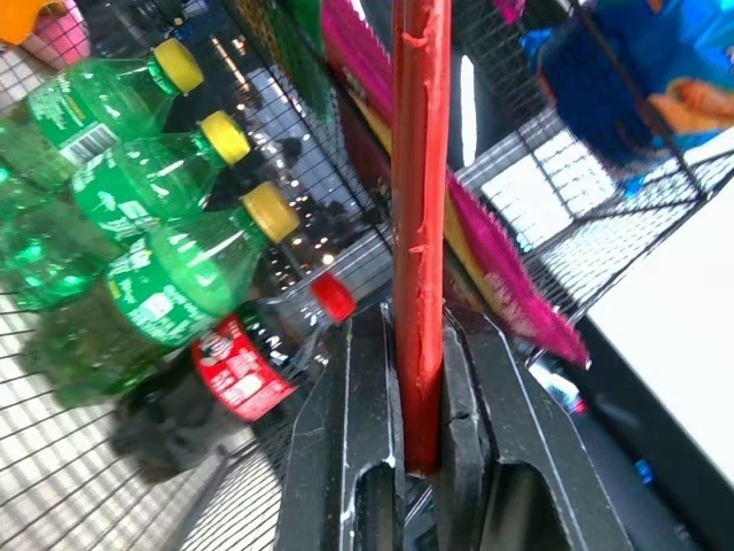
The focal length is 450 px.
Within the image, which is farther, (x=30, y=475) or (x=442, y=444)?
(x=30, y=475)

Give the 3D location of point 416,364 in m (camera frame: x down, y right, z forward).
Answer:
(0.014, 0.009, 0.069)

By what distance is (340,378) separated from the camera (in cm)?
6.9

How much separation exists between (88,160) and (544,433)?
310 millimetres

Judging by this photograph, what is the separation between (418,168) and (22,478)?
23.9cm

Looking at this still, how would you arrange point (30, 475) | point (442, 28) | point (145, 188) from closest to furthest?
point (442, 28) → point (30, 475) → point (145, 188)

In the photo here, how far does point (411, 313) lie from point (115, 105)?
292 millimetres

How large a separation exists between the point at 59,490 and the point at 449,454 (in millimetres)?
233

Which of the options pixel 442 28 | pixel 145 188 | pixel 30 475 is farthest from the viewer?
pixel 145 188

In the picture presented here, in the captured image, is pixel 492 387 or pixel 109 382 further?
pixel 109 382

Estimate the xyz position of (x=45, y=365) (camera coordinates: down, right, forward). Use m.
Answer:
(0.050, -0.173, 0.246)

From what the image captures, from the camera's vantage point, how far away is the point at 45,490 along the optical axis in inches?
8.21

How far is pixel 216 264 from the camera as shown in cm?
24.7

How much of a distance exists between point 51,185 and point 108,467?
6.69 inches

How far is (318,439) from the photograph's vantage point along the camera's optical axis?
0.06 meters

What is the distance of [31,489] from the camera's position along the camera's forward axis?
0.20 meters

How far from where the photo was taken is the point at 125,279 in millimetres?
236

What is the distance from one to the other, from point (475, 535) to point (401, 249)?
4.2 centimetres

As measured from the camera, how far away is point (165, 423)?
10.29 inches

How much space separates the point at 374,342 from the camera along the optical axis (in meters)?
0.07

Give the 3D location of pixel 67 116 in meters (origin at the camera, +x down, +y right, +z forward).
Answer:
(-0.095, -0.177, 0.269)

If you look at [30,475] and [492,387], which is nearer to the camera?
[492,387]

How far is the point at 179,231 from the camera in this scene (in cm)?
24.9
